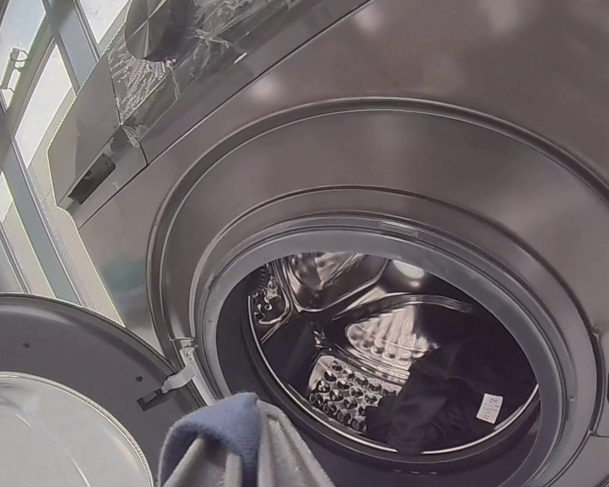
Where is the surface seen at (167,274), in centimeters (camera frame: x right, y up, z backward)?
(-13.6, -3.2, -31.1)

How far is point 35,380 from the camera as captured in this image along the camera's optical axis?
0.861 feet

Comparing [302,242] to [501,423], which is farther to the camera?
[501,423]

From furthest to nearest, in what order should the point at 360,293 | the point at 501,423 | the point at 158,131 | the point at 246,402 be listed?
the point at 360,293 → the point at 501,423 → the point at 158,131 → the point at 246,402

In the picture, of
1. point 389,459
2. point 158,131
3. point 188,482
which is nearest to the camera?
point 188,482

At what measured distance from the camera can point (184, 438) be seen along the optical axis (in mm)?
74

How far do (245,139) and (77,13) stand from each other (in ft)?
5.744

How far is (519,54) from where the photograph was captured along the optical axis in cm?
12.3

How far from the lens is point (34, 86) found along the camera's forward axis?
1.522 meters

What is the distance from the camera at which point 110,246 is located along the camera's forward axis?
33.2cm

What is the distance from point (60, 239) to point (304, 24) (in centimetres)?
257.8

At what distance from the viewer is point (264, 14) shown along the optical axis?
0.517ft

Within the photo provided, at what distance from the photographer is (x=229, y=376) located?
13.09 inches

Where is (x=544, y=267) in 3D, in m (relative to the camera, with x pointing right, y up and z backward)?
(0.129, -0.014, -0.162)

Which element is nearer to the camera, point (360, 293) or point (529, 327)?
point (529, 327)

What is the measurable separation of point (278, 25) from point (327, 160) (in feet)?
0.271

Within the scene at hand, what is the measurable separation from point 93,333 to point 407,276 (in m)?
0.429

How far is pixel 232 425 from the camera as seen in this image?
75 mm

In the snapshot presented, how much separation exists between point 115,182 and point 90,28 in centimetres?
156.9

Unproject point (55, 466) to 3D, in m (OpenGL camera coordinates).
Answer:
(-0.248, -0.243, -0.246)

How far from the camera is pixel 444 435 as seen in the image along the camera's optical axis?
329 mm

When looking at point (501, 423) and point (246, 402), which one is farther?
point (501, 423)

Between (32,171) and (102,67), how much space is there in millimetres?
2537
